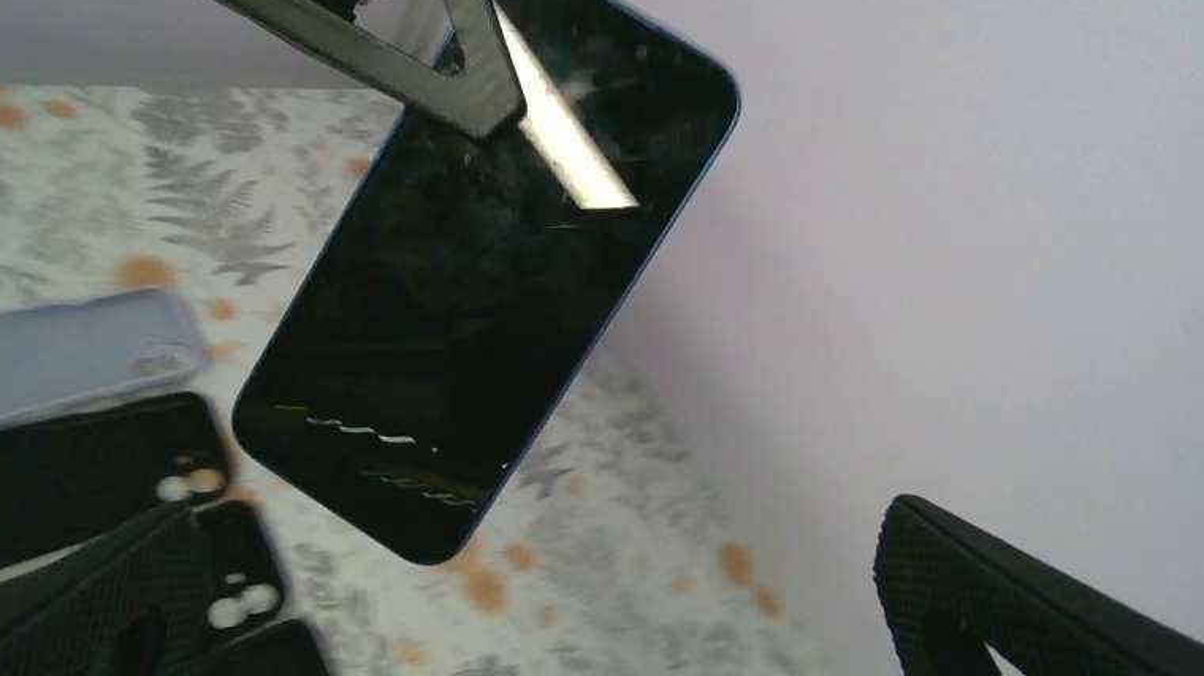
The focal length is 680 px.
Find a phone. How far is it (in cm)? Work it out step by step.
Location: (496, 236)
Opposite edges: (326, 506), (634, 13)
Apparent span = √((634 - 326)² + (506 - 13)²) = 581 px
Actual span ≈ 14.2 cm
Distance from the camera = focal length · actual span / apparent span = 680 · 14.2 / 581 = 16.6 cm
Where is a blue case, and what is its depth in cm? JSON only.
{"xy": [2, 368], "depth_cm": 40.8}
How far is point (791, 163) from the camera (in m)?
0.519
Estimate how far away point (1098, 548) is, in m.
0.424
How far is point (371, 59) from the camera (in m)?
0.155
